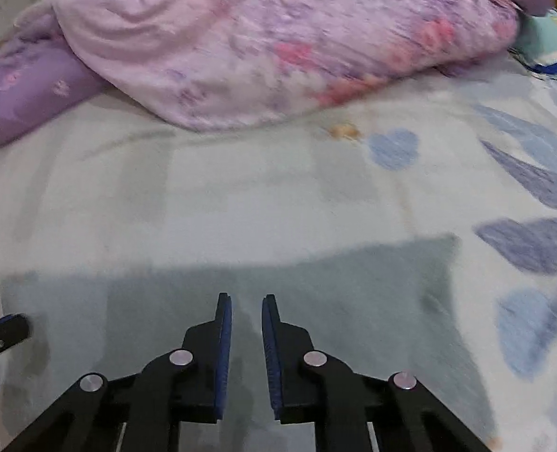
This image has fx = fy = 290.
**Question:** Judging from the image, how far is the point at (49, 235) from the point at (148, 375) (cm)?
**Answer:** 28.9 cm

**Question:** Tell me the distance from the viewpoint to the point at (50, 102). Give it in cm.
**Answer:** 34.4 cm

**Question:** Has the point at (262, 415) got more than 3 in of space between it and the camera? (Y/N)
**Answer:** Y

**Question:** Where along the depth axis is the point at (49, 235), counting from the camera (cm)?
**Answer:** 25.2 cm

